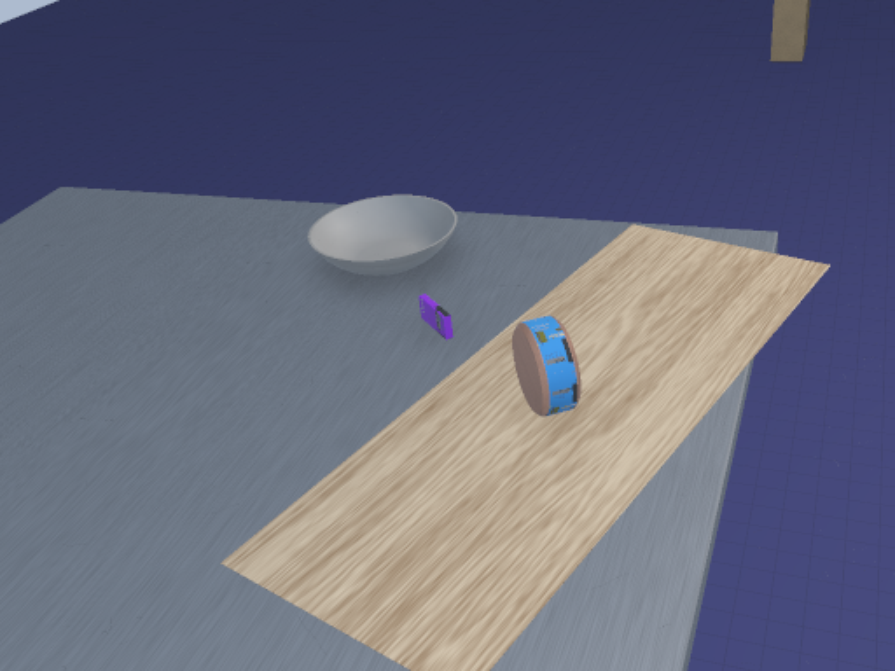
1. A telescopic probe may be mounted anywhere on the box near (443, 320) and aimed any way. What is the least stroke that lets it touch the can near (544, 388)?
Around 0.112 meters
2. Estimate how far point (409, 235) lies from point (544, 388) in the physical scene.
Around 0.430 meters
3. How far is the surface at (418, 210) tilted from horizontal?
Around 53°
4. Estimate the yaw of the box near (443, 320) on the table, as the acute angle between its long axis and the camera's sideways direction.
Around 62°
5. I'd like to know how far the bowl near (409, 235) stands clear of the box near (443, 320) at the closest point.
Around 0.066 meters
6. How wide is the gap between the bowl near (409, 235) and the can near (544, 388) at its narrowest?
Around 0.229 meters
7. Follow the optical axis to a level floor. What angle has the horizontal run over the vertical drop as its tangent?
Around 59°
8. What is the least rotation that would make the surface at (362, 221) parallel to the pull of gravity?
Around 43°
